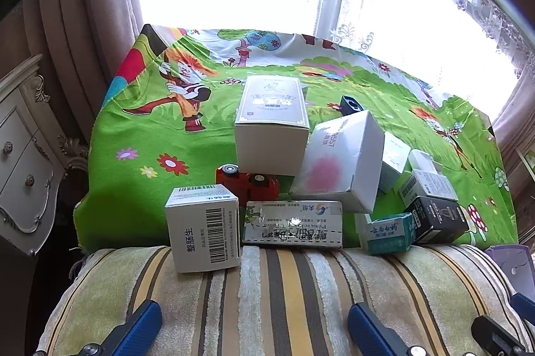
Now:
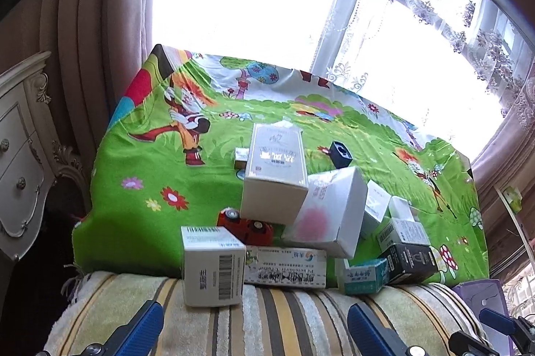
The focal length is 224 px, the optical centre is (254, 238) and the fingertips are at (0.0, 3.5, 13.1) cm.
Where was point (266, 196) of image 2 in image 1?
[261, 142]
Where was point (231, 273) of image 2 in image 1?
[222, 230]
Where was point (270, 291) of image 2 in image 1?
[276, 252]
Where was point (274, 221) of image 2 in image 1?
[276, 172]
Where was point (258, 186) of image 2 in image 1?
[250, 130]
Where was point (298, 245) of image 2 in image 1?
[307, 198]
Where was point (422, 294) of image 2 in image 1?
[454, 254]
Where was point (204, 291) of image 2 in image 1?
[193, 253]
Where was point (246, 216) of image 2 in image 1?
[246, 170]
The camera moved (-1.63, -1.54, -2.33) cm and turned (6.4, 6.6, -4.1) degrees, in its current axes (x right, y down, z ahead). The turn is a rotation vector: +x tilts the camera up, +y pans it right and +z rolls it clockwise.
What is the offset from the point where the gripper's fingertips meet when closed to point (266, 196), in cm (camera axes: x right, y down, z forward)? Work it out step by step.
In image 1: (261, 142)
Lens distortion: too large to triangulate
Estimated depth: about 17.8 cm
Right of the camera = (x - centre x) * depth / focal length = (266 - 254) * 17.8 / 224 = 1.0 cm
Down from the camera = (y - centre y) * depth / focal length = (196 - 238) * 17.8 / 224 = -3.3 cm
From the fingertips = (right, down, depth) - fingertips = (1.0, -3.3, 17.8) - (0.0, 3.5, 13.1) = (1.0, -6.8, 4.7) cm
Between the fingers? no
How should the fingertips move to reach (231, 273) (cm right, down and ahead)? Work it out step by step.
In image 1: (222, 230)
Lens distortion: small
With the camera's turn undone = (222, 230) rotated by (-6.4, -6.6, 4.1) degrees = (195, 252)
Parallax in x = 195 - 231 = -36 px
Pixels from centre = 195 - 254 = -59 px
Depth = (focal length * move right - pixels from centre * move ahead) / parallax = (224 * (-1.63) - (-59) * (-2.33)) / (-36) = (-365.12 - 137.47) / (-36) = -502.59 / (-36) = 14.0 cm
Right of the camera = (x - centre x) * depth / focal length = (231 - 254) * 14.0 / 224 = -1.4 cm
Down from the camera = (y - centre y) * depth / focal length = (273 - 238) * 14.0 / 224 = 2.2 cm
From the fingertips = (right, down, depth) - fingertips = (-1.4, 2.2, 14.0) - (0.0, 3.5, 13.1) = (-1.4, -1.3, 0.9) cm
Between the fingers? maybe
